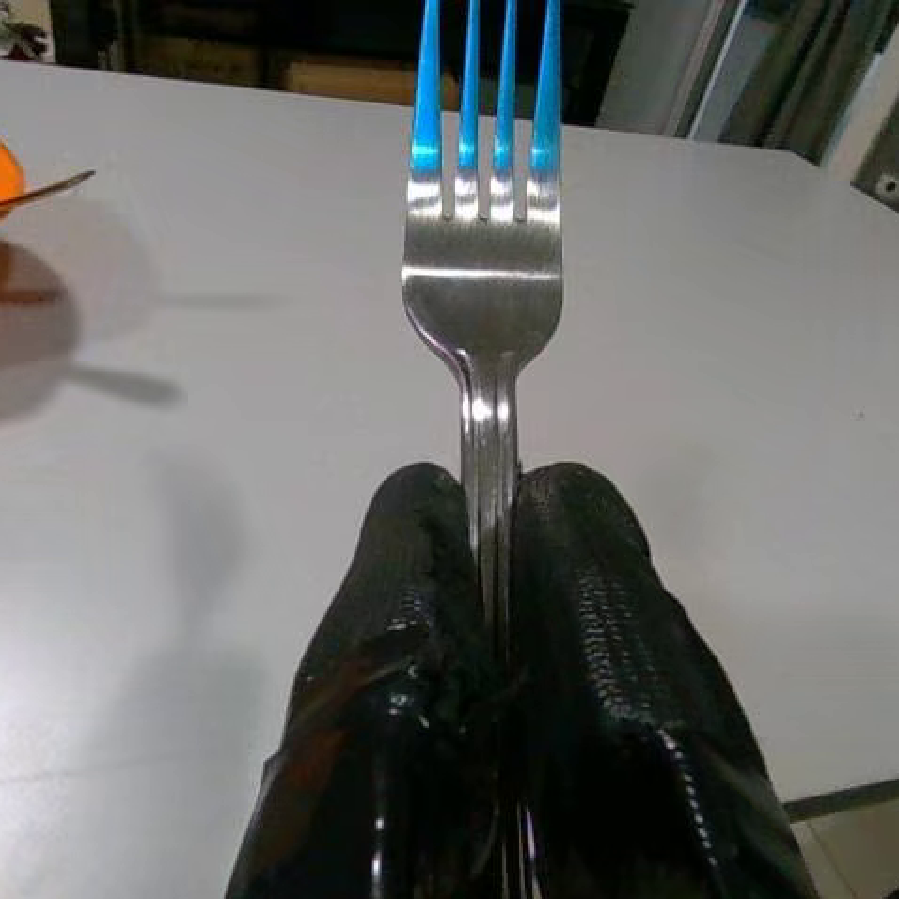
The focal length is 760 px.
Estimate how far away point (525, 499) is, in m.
0.090
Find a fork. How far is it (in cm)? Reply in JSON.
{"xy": [480, 273], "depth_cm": 11.9}
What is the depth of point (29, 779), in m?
0.188
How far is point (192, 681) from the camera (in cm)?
21.8
